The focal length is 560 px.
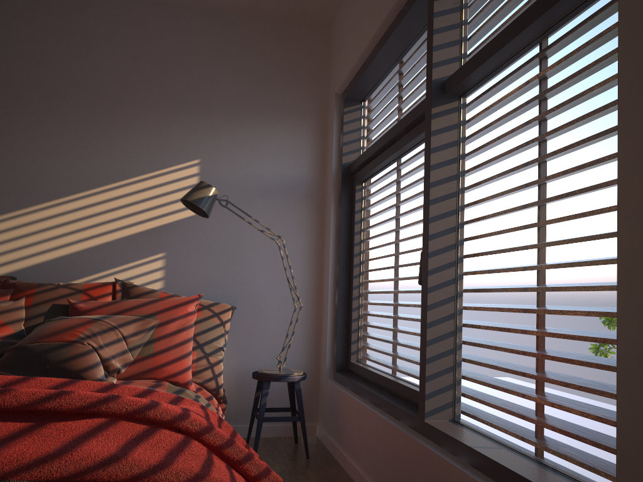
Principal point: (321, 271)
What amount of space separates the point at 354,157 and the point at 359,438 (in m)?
1.84

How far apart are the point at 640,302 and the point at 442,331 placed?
3.86 feet

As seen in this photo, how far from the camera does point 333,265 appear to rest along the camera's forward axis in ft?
12.3

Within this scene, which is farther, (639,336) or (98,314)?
(98,314)

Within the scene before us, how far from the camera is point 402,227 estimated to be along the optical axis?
2.89 meters

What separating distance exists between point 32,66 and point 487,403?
342cm

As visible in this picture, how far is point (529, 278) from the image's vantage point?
1.76 metres

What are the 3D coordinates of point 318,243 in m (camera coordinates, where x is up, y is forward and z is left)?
(0.20, 3.91, 0.02)

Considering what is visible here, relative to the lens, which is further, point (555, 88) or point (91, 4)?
point (91, 4)

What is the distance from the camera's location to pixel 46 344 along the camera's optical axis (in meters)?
2.56

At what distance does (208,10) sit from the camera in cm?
382

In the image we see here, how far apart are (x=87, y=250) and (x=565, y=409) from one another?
9.95 ft

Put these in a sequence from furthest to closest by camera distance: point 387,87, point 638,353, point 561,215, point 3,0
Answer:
point 3,0, point 387,87, point 561,215, point 638,353

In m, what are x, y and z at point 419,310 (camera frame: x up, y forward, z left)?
(-0.18, 2.63, -0.46)

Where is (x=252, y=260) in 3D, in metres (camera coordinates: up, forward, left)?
(0.07, 3.81, 0.47)

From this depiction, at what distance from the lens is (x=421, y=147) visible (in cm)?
268

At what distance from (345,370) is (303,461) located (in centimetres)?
68

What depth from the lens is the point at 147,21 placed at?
3730 mm

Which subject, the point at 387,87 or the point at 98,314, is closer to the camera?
the point at 98,314

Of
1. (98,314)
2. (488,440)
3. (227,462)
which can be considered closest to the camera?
(227,462)

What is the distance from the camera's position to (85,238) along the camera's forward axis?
359 centimetres

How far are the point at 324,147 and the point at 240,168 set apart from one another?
0.62 m

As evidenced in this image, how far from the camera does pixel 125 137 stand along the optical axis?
12.0ft
